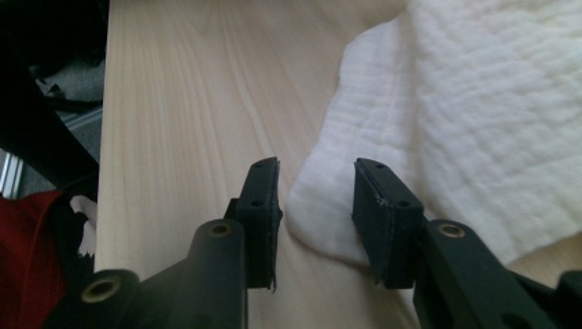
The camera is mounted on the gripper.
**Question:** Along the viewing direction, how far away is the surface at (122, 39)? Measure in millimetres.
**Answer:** 218 millimetres

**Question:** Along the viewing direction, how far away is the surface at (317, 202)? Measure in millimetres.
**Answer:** 121 millimetres

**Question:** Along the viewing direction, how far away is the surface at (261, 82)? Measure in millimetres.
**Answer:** 164 millimetres

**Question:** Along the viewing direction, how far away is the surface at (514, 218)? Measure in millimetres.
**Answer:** 104 millimetres

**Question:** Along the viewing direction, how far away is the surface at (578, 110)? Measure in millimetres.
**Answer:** 120 millimetres

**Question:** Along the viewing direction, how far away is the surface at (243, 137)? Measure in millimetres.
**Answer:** 146 millimetres

